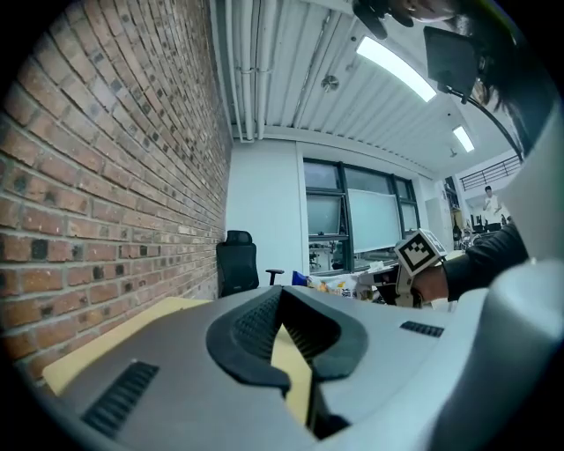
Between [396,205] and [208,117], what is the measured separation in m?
4.06

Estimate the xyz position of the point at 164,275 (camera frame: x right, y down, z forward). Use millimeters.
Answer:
(-551, 249, 487)

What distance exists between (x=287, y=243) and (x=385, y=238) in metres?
2.39

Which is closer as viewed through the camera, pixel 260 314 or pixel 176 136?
pixel 260 314

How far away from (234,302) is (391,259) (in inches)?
146.49

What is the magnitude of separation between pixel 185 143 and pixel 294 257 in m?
1.70

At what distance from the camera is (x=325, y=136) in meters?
2.14

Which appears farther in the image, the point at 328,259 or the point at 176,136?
the point at 328,259

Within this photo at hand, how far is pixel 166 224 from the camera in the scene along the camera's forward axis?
52.9 centimetres

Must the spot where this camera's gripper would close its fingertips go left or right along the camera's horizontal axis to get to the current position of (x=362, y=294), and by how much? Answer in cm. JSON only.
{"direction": "right", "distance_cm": 19.1}

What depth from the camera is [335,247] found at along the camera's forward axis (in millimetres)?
2372

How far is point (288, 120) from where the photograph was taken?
6.139ft

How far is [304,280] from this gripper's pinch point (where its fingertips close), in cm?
25.5

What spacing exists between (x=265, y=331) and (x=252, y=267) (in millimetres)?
1574

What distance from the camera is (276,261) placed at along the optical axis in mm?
1748

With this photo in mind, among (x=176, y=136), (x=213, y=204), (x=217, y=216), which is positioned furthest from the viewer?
(x=217, y=216)

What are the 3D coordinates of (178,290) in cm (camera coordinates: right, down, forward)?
(-56.8, 37.6, 58.5)

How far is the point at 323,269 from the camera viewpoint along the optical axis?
2274 mm

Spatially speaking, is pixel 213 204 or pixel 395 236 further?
pixel 395 236

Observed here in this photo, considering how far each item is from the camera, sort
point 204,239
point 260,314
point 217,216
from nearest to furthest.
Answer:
point 260,314
point 204,239
point 217,216

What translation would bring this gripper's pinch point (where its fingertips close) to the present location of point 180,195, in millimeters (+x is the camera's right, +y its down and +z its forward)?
(-579, -207, 535)

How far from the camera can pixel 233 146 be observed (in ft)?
6.29

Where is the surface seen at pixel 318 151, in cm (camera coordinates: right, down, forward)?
(72.1, -136.5, 228.5)

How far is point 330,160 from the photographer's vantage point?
254.5 centimetres

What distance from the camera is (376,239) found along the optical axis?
8.144 ft

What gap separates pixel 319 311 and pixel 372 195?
3.37 m

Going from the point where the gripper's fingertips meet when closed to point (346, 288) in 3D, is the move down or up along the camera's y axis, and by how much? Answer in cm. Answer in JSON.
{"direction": "down", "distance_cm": 10.9}
